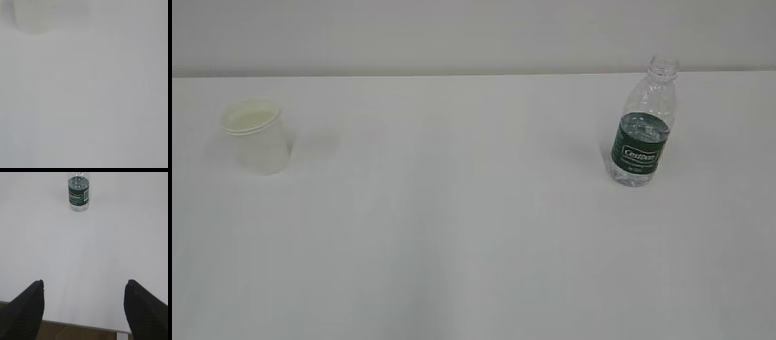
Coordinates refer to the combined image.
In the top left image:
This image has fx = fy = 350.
| farther object (the spot at pixel x=88, y=115 | the spot at pixel x=51, y=20) | spot at pixel x=51, y=20 |
| the spot at pixel x=164, y=11 camera distance (cm) | 60.3 |
| depth reading for the spot at pixel x=60, y=87 (cm) | 46.7 |
| farther of the spot at pixel x=109, y=20 and the spot at pixel x=150, y=131 | spot at pixel x=109, y=20 |
| the spot at pixel x=143, y=102 observed depth (cm) | 47.3 |
| 3D dist the spot at pixel x=143, y=102 to the spot at pixel x=60, y=87 (cm) | 11.1 |
